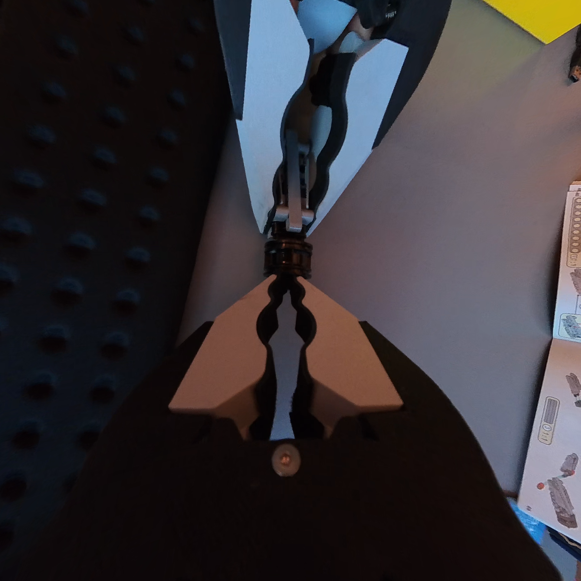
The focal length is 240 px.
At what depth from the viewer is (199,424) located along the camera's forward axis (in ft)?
0.199

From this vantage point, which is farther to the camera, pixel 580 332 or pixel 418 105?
pixel 580 332

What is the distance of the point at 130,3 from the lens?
0.120 meters

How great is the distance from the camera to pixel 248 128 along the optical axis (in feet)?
0.371

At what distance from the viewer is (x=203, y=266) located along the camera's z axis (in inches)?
6.00

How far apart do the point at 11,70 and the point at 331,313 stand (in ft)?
0.566

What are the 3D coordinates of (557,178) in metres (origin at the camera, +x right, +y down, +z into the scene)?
(0.300, -0.126, 0.274)

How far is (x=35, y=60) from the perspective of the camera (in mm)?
108

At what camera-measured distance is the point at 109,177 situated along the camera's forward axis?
0.389 ft

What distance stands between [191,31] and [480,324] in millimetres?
310

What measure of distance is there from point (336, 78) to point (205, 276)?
124mm

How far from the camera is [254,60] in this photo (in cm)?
9.8

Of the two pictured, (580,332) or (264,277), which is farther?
(580,332)

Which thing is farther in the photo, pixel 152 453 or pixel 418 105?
pixel 418 105

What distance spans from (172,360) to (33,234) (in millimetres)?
96

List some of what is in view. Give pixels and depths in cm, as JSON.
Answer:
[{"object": "instruction sheet", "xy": [562, 346], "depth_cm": 26.4}, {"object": "assembly", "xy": [293, 201], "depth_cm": 14.4}, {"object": "wheel", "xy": [287, 257], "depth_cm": 14.1}]

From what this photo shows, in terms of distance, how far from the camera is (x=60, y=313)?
11.2 centimetres

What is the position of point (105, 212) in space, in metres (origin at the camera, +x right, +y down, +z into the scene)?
(-0.090, -0.038, 0.118)
